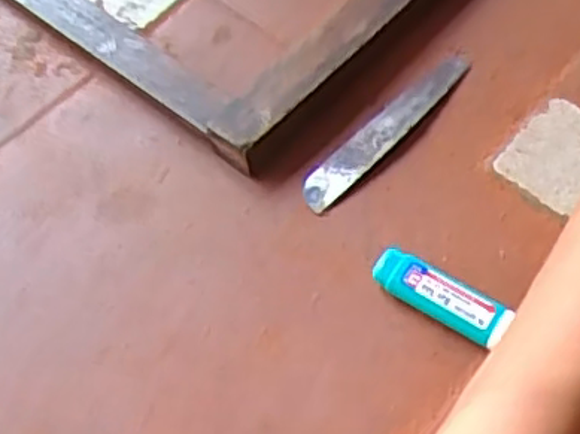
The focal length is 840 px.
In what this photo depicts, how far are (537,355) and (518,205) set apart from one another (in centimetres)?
27.9

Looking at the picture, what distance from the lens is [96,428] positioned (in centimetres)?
42.6

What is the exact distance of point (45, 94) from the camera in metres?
0.538

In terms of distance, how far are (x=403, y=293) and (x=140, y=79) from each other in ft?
0.676

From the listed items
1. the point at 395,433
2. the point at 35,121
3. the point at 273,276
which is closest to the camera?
the point at 395,433

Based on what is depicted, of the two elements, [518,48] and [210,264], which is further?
[518,48]

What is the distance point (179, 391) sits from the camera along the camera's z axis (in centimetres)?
43.2

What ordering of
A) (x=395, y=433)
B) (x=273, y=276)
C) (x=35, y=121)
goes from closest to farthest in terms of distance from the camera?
(x=395, y=433)
(x=273, y=276)
(x=35, y=121)

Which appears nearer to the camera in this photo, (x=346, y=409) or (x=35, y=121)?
(x=346, y=409)

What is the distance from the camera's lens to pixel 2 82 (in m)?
0.542

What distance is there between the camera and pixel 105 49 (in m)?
0.533

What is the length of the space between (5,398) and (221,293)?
0.121 m

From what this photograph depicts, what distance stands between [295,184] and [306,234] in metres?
0.034

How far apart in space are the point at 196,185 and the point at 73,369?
123 millimetres

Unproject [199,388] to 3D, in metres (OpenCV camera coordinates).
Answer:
(-0.046, 0.088, 0.432)

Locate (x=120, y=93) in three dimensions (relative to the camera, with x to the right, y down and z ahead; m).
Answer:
(-0.103, -0.075, 0.526)

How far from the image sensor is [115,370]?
441 mm

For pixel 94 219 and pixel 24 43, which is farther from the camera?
pixel 24 43

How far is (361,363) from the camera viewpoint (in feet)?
1.427

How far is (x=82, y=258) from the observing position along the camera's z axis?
477 mm

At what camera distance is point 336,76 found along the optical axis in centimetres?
49.7

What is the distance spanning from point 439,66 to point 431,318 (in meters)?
0.174

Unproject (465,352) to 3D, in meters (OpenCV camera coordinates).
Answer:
(0.091, 0.071, 0.428)
